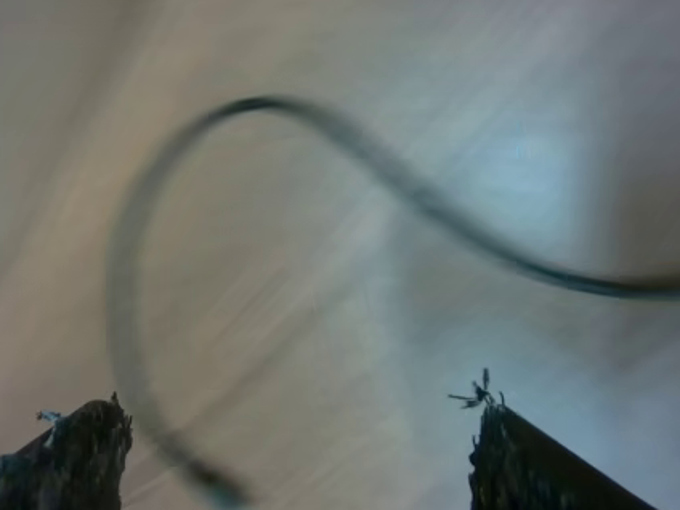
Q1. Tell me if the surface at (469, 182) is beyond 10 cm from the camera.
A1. yes

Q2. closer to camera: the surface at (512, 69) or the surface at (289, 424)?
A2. the surface at (512, 69)

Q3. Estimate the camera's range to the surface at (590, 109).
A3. ~17.7 cm

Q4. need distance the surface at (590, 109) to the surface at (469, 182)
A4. ~4.6 cm

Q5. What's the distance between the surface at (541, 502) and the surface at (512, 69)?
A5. ~15.3 cm

